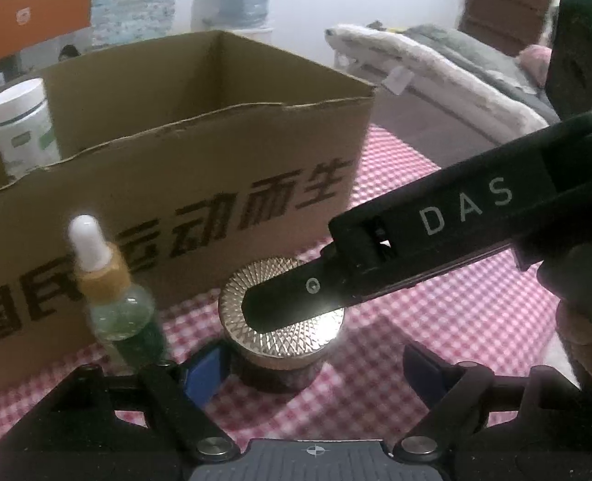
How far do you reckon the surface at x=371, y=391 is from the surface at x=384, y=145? 27.3 cm.
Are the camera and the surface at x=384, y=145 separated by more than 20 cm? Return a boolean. True
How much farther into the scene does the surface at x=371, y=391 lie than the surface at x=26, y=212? 6.7 cm.
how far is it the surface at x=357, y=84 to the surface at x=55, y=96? 24.3 cm.
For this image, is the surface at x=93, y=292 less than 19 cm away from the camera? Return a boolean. True
